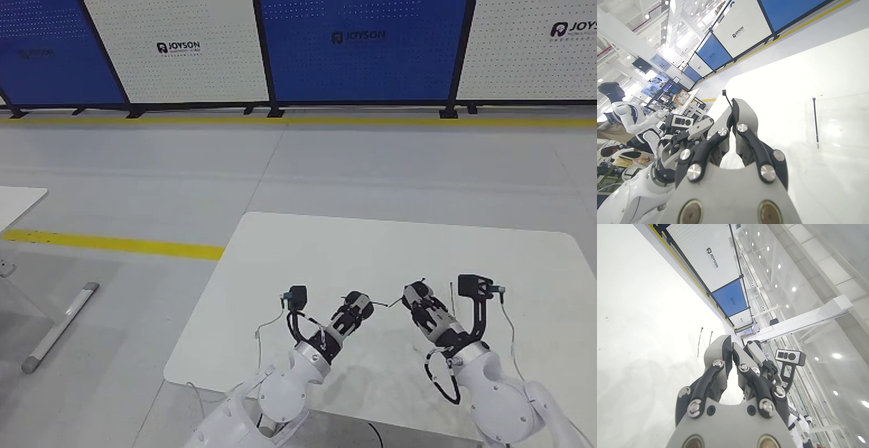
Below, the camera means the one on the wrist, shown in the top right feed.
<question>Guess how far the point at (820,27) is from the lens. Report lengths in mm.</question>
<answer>1337 millimetres</answer>
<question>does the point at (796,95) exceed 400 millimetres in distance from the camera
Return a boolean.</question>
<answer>false</answer>
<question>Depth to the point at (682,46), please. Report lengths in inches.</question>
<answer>180.2 inches</answer>
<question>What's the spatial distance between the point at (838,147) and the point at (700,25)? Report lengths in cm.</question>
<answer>605.3 centimetres</answer>
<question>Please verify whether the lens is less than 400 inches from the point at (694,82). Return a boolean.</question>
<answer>true</answer>
